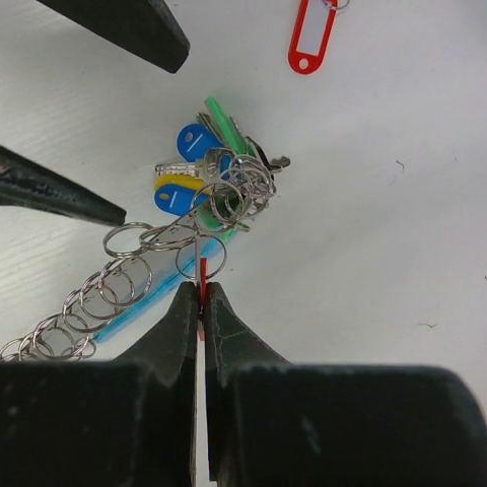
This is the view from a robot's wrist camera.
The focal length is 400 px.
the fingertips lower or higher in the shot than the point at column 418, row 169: lower
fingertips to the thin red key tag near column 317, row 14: 18.5 centimetres
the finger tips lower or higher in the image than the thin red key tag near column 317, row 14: lower
